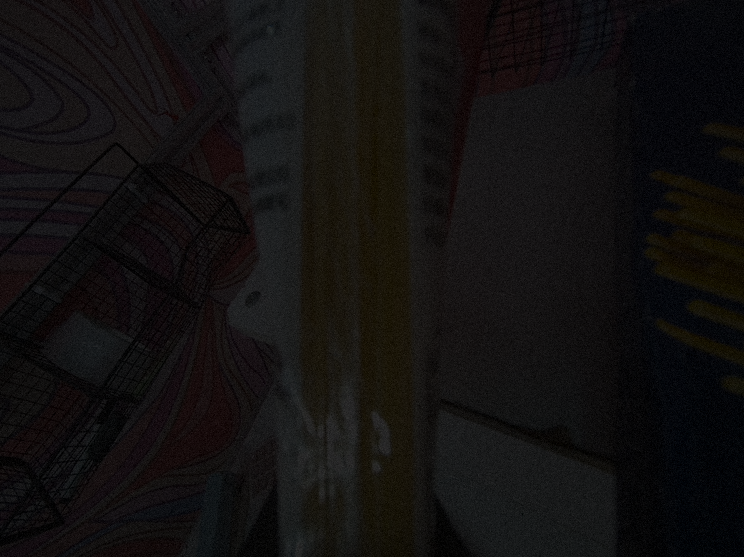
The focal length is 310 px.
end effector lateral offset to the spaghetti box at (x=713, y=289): 9 centimeters to the right
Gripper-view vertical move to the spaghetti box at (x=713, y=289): up
